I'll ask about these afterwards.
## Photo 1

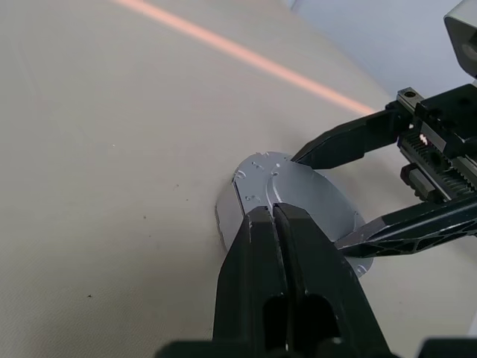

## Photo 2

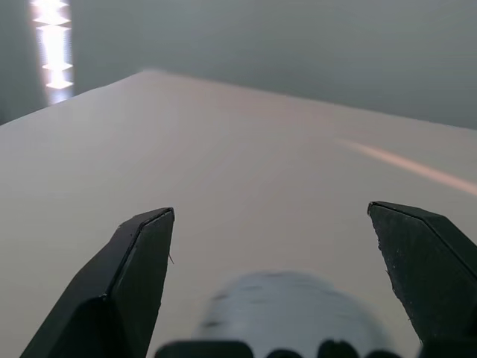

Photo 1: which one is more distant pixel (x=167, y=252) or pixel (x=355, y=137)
Pixel (x=355, y=137).
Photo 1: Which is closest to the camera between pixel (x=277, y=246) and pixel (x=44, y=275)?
Pixel (x=277, y=246).
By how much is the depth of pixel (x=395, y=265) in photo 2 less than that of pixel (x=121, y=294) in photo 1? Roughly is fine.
3 centimeters.
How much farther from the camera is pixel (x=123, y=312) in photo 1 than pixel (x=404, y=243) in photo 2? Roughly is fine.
3 centimeters.
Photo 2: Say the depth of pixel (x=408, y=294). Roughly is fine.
8 centimeters.
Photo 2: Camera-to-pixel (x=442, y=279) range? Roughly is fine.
7 centimeters.
